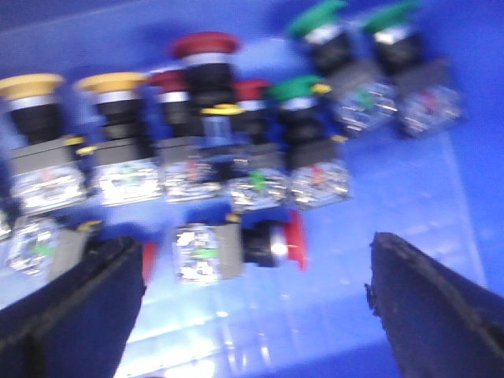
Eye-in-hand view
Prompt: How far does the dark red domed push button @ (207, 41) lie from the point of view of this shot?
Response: ~0.202 m

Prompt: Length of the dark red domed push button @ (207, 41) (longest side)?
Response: ~0.036 m

